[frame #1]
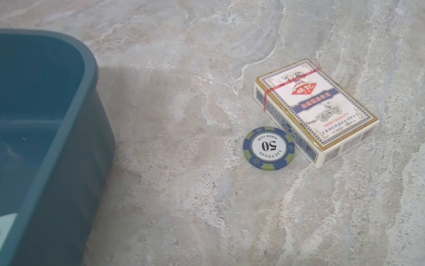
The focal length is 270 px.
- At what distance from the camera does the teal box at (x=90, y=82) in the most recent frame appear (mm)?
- The camera is 166 mm from the teal box at (x=90, y=82) in the most recent frame.
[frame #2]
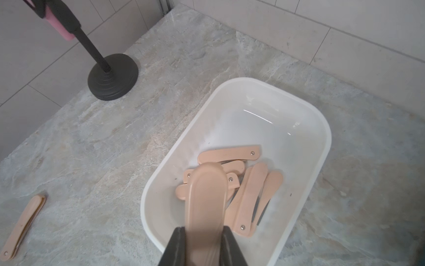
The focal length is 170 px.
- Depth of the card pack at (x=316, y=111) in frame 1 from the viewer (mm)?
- I'd say 201 mm.
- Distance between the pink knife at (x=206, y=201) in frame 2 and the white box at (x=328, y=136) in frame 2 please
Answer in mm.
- Straight line: 203 mm.
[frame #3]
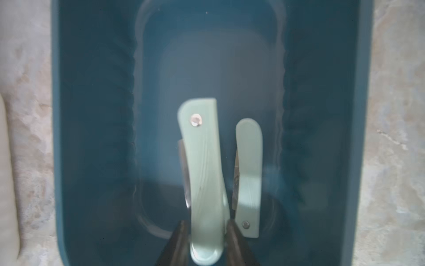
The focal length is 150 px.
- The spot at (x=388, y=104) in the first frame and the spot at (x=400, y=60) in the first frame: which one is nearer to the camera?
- The closer one is the spot at (x=388, y=104) in the first frame.
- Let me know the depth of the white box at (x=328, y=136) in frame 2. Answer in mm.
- Around 223 mm.
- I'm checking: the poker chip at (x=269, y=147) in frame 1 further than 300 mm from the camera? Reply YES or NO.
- NO
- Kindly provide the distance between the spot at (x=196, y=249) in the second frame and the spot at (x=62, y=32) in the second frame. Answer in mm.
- About 389 mm, straight-line.
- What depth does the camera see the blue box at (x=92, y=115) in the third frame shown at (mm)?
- Maybe 111 mm.
